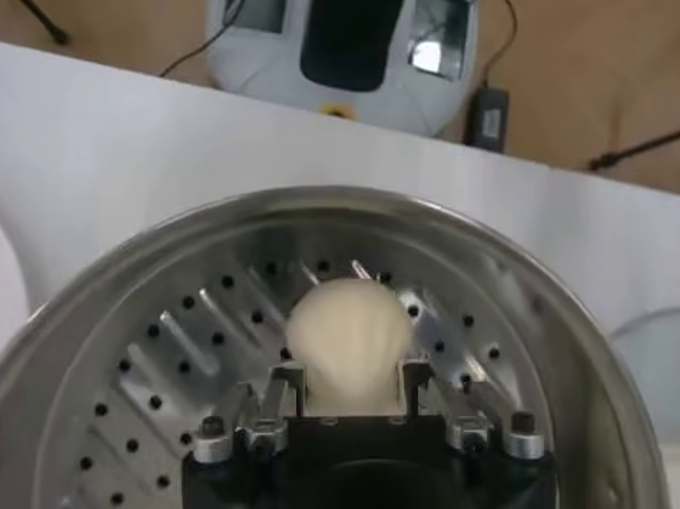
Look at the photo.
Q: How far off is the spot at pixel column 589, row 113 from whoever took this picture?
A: 1.301 m or so.
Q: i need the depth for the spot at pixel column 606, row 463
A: Looks like 0.225 m.
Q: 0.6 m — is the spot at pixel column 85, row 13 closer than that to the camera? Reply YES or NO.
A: NO
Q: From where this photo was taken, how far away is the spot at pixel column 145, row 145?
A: I'd say 0.389 m.
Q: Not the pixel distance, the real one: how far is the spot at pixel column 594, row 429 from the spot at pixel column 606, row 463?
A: About 0.016 m apart.
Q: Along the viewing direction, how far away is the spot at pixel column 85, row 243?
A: The depth is 0.376 m.
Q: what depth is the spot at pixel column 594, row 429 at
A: Maybe 0.229 m.
